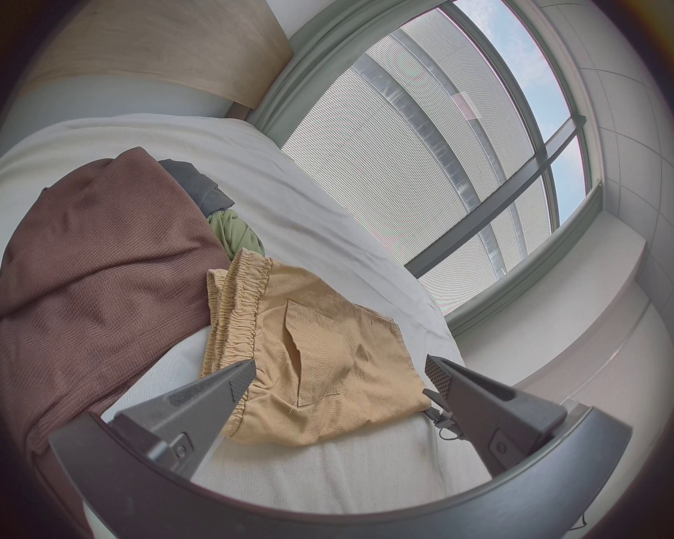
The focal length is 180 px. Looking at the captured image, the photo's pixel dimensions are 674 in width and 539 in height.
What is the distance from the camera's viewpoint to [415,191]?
3.832ft

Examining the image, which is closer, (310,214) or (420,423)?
(420,423)

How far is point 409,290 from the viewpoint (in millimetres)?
976

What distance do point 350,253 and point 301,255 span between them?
259 millimetres

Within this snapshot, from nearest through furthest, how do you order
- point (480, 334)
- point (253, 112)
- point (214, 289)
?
point (214, 289)
point (253, 112)
point (480, 334)

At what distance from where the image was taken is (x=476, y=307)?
5.036 feet

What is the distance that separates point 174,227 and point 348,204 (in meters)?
1.159

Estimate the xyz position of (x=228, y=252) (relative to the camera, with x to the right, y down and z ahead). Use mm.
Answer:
(-141, -22, 214)

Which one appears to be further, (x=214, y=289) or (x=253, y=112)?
(x=253, y=112)

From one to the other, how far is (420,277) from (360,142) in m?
1.121

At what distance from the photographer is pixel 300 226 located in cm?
46.5

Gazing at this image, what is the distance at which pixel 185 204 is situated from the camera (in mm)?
169

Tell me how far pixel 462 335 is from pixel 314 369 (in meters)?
2.267

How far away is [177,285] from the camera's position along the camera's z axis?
13.6 cm

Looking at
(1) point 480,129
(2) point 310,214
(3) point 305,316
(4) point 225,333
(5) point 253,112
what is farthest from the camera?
(1) point 480,129

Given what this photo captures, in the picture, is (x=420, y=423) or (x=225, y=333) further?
(x=420, y=423)

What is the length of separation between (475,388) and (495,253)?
1907 mm

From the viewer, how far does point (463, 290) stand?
1562mm

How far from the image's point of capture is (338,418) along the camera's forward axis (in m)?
0.186

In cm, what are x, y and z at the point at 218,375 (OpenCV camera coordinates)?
(-5.2, 4.6, 6.3)

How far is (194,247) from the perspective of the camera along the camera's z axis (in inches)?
6.75

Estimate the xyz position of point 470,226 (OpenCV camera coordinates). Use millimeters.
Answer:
(1053, -346, 1221)

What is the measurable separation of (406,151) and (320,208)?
787 millimetres
